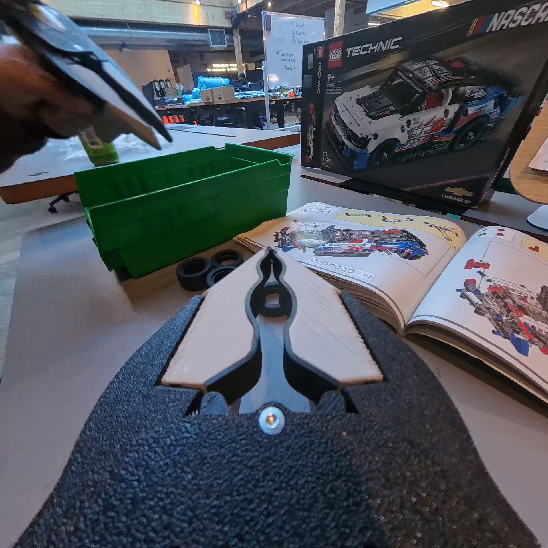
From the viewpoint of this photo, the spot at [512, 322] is 17.6 centimeters away.
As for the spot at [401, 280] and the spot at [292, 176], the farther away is the spot at [292, 176].
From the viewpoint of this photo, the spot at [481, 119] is 35.0 centimeters away.
